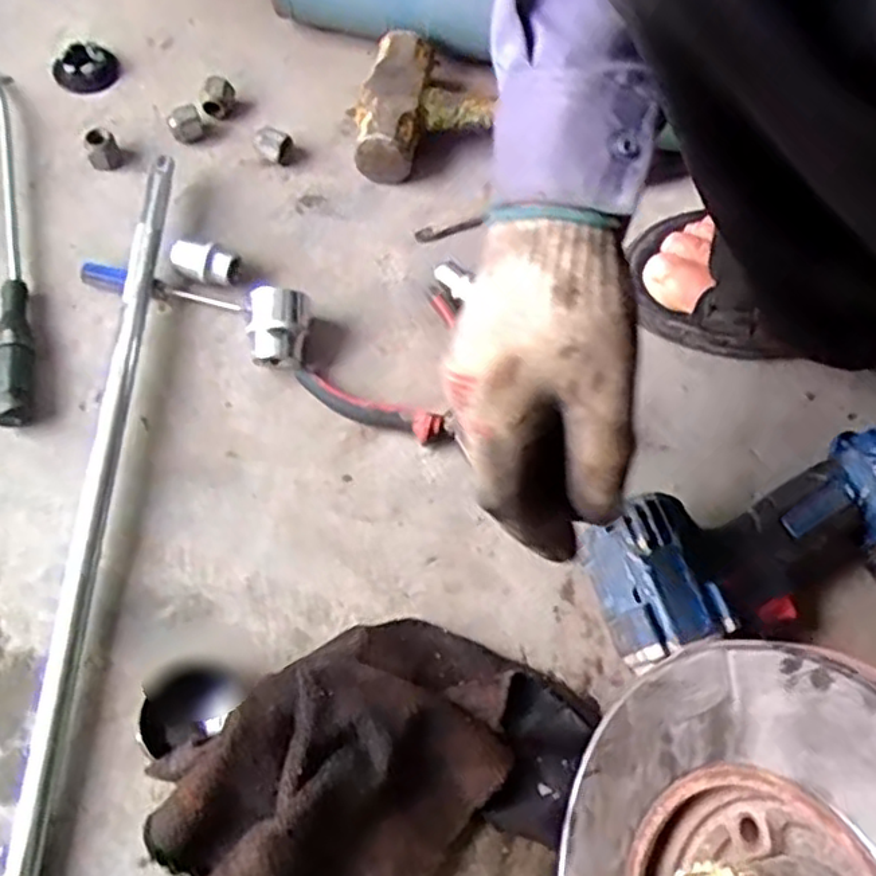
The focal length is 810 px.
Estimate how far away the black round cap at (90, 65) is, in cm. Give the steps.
Opposite edges: (51, 68), (120, 68)
True size ≈ 5.2 cm
Size in pixels = 120 - 51 = 69 px
Distance from the camera = focal length · true size / size in pixels = 810 · 5.2 / 69 = 61.0 cm
